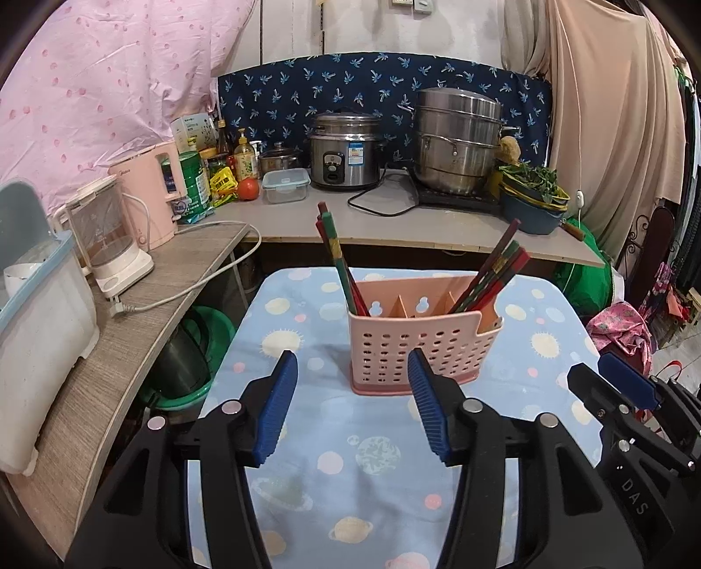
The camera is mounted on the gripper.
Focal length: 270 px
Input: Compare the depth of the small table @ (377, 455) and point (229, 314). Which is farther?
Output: point (229, 314)
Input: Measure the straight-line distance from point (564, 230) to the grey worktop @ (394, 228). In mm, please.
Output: about 658mm
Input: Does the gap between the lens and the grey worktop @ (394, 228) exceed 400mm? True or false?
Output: true
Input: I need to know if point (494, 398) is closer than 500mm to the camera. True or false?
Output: true
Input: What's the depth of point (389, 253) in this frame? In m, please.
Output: about 0.650m
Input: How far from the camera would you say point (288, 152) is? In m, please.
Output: about 0.948m
